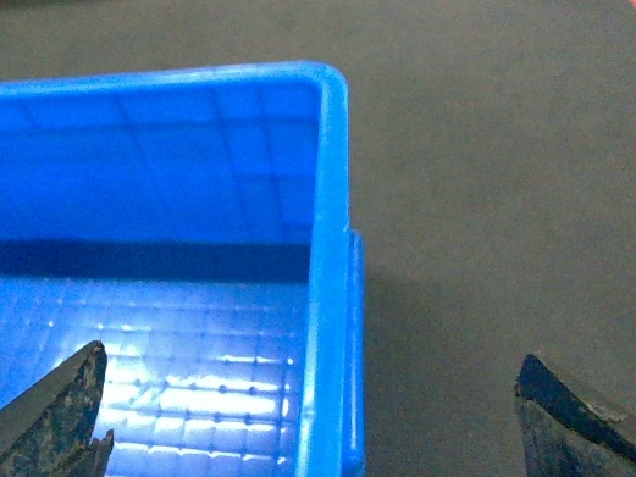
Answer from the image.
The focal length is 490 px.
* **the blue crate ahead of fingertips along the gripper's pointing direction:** 10.7 in.
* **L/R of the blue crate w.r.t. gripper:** Left.
